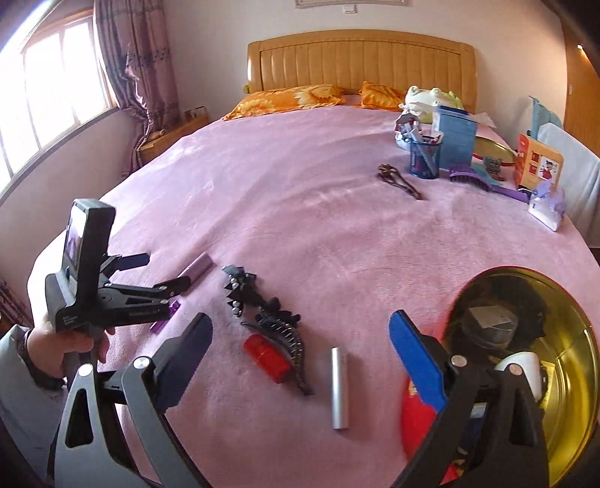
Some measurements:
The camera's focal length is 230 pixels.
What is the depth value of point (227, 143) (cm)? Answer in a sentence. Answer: Relative to the camera, point (227, 143) sits at a depth of 82.5 centimetres.
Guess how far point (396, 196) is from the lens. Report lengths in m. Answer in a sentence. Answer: Measured from the camera, point (396, 196) is 0.428 metres away.
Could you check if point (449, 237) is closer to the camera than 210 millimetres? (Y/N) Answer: N.
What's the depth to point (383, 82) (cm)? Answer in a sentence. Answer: Point (383, 82) appears at a camera distance of 122.4 centimetres.
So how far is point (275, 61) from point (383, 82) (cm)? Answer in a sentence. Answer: Taking depth into account, point (275, 61) and point (383, 82) are 85.3 centimetres apart.
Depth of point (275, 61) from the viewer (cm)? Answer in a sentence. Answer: Point (275, 61) appears at a camera distance of 134.9 centimetres.
